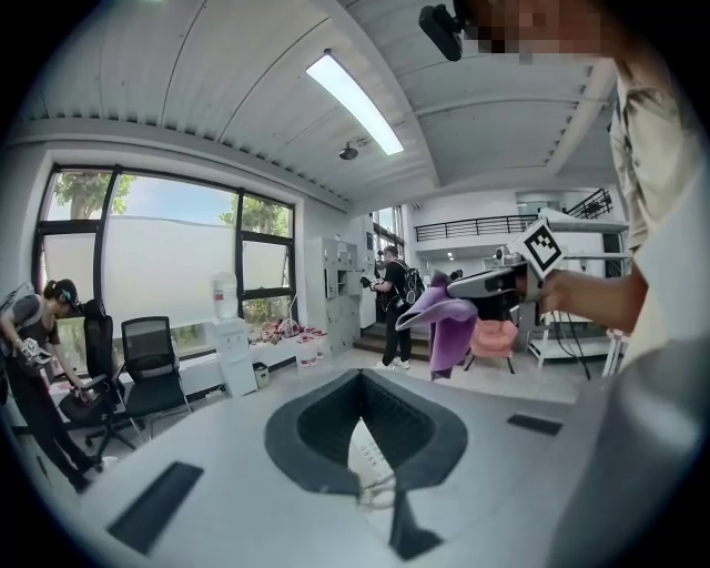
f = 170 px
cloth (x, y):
(447, 323)
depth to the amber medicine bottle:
no amber medicine bottle visible
